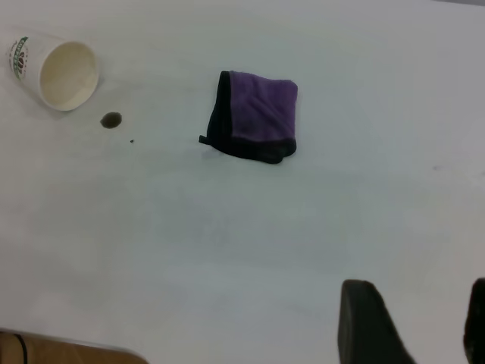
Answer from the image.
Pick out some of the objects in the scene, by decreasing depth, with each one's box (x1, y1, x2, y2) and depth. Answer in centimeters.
white paper cup: [6, 33, 99, 111]; 59.5 cm
purple cloth: [230, 71, 298, 142]; 58.9 cm

